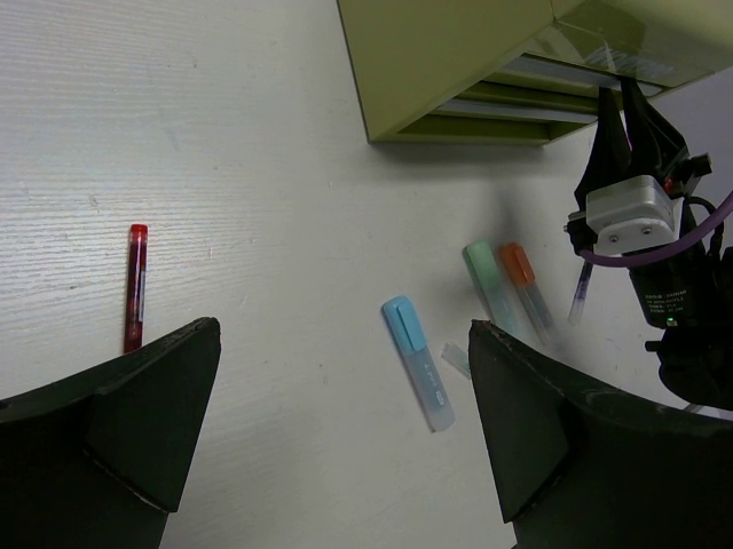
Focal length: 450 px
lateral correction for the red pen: 12.6 centimetres left
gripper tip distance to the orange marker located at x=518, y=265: 35.3 centimetres
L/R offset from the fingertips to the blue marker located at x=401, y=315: 3.9 centimetres right
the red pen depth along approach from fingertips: 10.9 centimetres
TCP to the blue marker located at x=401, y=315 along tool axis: 12.4 centimetres
